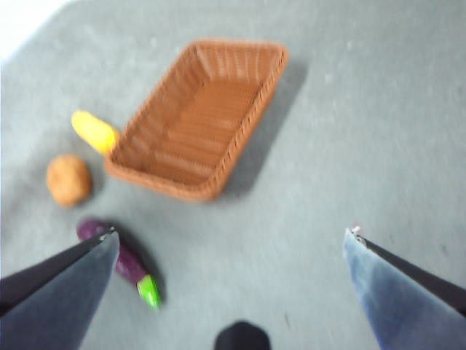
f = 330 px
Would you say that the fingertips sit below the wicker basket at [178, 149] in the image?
Yes.
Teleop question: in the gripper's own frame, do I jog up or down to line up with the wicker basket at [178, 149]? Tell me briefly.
Move the gripper down.
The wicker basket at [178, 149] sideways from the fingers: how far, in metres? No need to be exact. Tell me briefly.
It's 0.10 metres to the left.
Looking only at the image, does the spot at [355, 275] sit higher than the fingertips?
No.
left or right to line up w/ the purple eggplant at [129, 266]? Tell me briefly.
The answer is left.
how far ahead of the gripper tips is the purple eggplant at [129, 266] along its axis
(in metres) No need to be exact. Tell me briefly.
Estimated 0.23 metres.
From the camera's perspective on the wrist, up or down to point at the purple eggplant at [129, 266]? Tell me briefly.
Down, in the camera frame.
